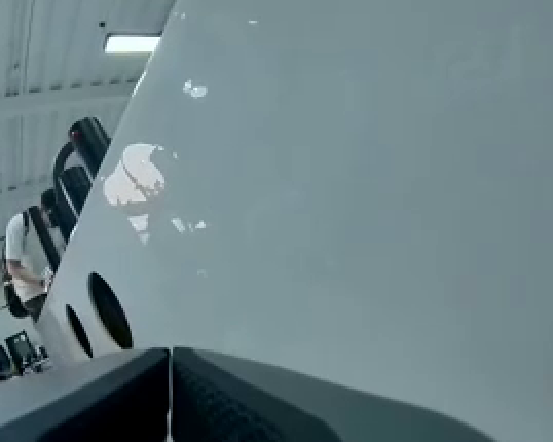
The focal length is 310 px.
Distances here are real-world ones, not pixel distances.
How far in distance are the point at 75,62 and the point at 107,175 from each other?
10.797 ft

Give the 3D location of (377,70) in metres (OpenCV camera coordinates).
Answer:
(0.036, -0.049, 0.101)

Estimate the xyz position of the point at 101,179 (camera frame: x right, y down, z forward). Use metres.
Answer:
(-0.149, -0.036, 0.236)

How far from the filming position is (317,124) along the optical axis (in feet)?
0.392

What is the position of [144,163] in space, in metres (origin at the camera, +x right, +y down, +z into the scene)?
(-0.086, -0.039, 0.190)

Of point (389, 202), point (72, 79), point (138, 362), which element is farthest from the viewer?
point (72, 79)

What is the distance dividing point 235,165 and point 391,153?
0.072 meters

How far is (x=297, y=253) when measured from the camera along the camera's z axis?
0.144 metres

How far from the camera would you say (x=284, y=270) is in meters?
0.151

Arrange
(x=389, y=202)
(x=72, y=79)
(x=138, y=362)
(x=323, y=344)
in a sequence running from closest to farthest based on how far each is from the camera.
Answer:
(x=138, y=362)
(x=389, y=202)
(x=323, y=344)
(x=72, y=79)

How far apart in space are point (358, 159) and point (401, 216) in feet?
0.084

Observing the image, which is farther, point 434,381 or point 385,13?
point 434,381

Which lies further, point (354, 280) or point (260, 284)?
point (260, 284)

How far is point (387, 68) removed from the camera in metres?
0.099

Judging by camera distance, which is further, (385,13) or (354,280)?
(354,280)

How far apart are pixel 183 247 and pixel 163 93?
0.098m

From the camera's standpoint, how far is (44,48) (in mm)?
2035

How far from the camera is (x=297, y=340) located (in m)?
0.161

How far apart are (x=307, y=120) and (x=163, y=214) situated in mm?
121

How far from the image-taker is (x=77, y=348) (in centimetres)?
49.2

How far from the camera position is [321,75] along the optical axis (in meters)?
0.111

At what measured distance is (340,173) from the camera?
121 mm

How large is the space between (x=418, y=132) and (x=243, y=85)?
0.242 ft
